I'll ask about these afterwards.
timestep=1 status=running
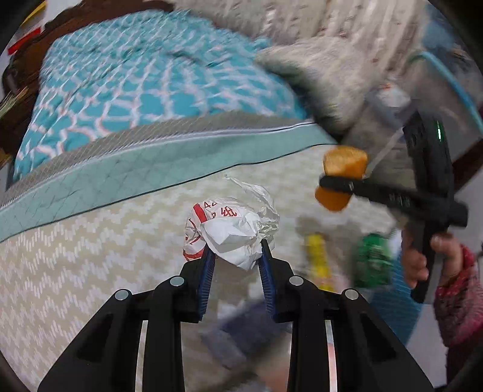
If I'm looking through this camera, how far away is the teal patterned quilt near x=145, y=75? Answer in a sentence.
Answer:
The teal patterned quilt near x=145, y=75 appears at a camera distance of 47.0 cm.
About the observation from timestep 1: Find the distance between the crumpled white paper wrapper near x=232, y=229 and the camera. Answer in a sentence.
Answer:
The estimated depth of the crumpled white paper wrapper near x=232, y=229 from the camera is 11.6 cm.
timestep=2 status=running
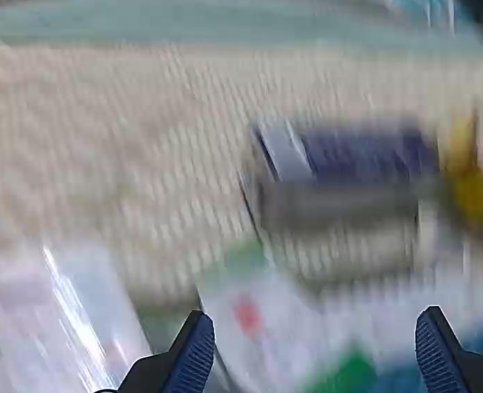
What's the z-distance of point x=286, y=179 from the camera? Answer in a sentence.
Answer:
From the look of it, point x=286, y=179 is 22.2 cm from the camera.
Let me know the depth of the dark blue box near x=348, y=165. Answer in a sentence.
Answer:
The camera is separated from the dark blue box near x=348, y=165 by 23.6 cm.
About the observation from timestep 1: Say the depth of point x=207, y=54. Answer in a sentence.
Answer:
Looking through the camera, point x=207, y=54 is about 65.3 cm away.
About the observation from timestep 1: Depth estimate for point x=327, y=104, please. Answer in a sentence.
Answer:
Looking through the camera, point x=327, y=104 is about 48.4 cm away.
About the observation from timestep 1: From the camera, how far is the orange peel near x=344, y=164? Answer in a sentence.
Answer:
The distance from the camera to the orange peel near x=344, y=164 comes out to 17.5 cm.
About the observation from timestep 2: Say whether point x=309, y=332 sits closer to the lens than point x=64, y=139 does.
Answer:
yes
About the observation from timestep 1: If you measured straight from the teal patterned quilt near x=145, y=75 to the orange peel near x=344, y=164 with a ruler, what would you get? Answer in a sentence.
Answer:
The real-world distance between the teal patterned quilt near x=145, y=75 and the orange peel near x=344, y=164 is approximately 65.9 cm.
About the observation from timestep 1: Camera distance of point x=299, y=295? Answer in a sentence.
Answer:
The image puts point x=299, y=295 at a depth of 7.0 cm.
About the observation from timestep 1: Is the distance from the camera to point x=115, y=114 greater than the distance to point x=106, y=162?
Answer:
yes
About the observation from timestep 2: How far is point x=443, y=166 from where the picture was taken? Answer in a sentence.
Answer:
The distance from the camera to point x=443, y=166 comes out to 25.6 cm.
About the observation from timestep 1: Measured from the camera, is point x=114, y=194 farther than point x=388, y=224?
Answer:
no
